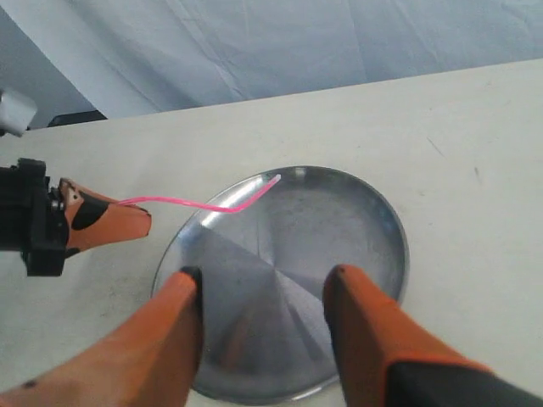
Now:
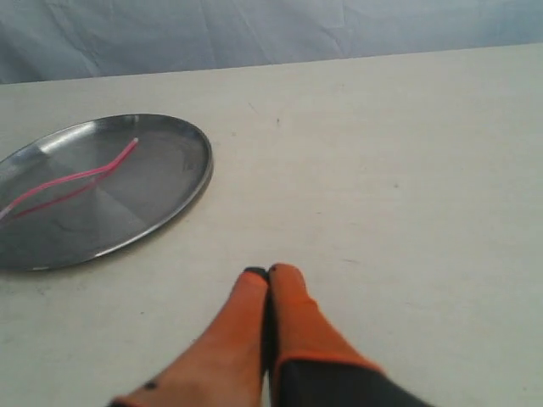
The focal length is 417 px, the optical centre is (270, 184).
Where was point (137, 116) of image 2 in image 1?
[301, 169]
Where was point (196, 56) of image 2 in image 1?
[338, 54]
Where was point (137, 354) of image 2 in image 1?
out of view
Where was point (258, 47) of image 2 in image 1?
[415, 38]
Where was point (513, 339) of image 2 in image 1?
out of view
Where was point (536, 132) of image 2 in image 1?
out of view
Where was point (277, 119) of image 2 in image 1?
[475, 168]
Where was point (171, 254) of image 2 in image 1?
hidden
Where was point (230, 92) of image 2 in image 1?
[398, 120]
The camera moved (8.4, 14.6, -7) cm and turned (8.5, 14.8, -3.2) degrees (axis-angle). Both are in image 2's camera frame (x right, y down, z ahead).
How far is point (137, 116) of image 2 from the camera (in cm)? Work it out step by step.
Match in image 1: (301, 169)
Lens distortion: small
With the camera's turn undone = (301, 169) rotated by (-8.5, -14.8, 3.2) degrees = (191, 230)
Parallax in y = 230 - 116 = 114 px
Pixels from centre = 230 - 184 = 46 px
Depth = (focal length · move down - pixels from centre · move ahead) / parallax = (417 · 14.6 - 46 · (-7)) / 114 = (6088.2 - (-322)) / 114 = 6410.2 / 114 = 56.2 cm
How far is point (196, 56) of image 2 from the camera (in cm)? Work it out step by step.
Match in image 1: (338, 54)
Lens distortion: small
With the camera's turn undone = (338, 54) rotated by (-8.5, -14.8, 3.2) degrees = (234, 121)
Parallax in y = 121 - 56 = 65 px
Pixels from centre = 121 - 184 = -63 px
Depth = (focal length · move down - pixels from centre · move ahead) / parallax = (417 · 14.6 - (-63) · (-7)) / 65 = (6088.2 - 441) / 65 = 5647.2 / 65 = 86.9 cm
